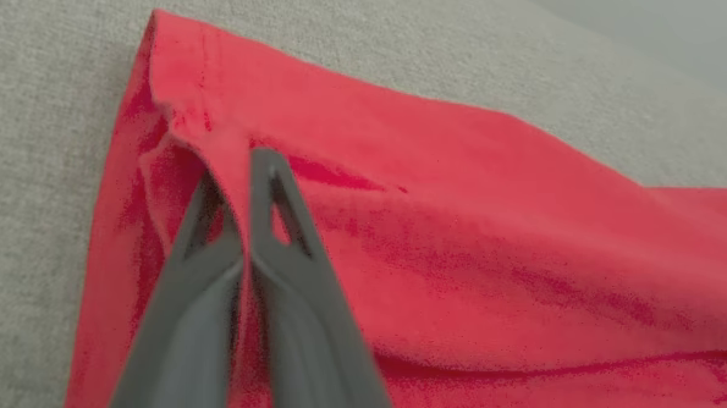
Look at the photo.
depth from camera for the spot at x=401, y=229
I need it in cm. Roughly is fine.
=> 17
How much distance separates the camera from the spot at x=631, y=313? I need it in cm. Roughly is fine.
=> 20
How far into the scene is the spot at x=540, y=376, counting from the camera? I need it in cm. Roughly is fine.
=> 18
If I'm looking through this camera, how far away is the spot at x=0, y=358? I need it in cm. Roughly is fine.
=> 11
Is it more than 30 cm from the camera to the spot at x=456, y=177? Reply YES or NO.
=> NO.
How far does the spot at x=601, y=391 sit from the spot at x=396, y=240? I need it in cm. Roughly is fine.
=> 8
